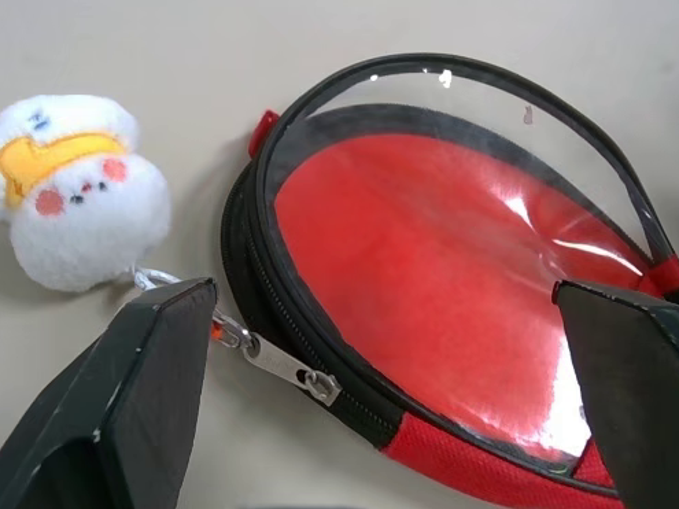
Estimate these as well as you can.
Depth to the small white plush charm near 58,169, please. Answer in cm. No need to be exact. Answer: 16 cm
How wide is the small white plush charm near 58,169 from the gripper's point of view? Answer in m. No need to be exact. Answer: 0.06 m
